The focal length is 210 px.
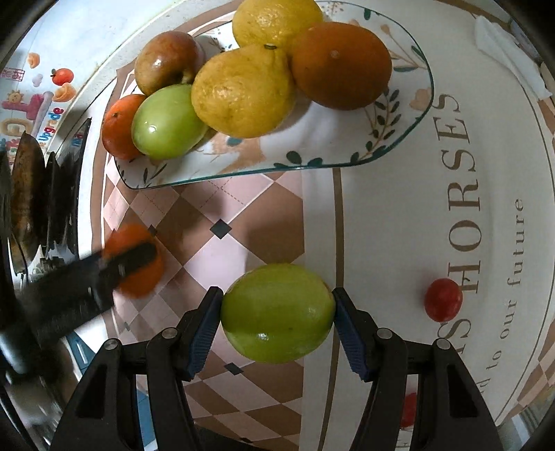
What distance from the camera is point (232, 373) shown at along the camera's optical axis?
17.6cm

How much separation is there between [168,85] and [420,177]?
199mm

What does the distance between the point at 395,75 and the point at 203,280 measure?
22.5 centimetres

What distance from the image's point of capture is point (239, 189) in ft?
0.525

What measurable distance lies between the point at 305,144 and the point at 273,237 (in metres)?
0.069

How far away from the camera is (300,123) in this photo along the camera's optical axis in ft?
0.441

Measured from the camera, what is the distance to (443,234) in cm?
11.5

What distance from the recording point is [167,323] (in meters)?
0.198

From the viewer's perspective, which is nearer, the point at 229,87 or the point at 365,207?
the point at 229,87

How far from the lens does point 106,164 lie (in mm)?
228

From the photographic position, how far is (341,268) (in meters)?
0.140

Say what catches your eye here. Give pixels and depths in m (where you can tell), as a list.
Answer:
- brownish apple (164, 62)
- green apple (166, 121): 0.109 m
- dark orange (342, 66): 0.075 m
- white tissue (510, 66)
- plate (347, 149): 0.125 m
- pan (27, 194)

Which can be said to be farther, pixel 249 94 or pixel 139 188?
pixel 139 188

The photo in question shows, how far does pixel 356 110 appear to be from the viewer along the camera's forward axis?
4.76 inches

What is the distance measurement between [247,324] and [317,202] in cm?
9.0

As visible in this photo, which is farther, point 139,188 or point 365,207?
point 139,188

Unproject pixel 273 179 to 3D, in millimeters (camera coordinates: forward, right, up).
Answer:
(151, -2, 40)

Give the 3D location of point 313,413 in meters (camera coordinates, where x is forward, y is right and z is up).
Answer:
(0.152, 0.036, -0.173)
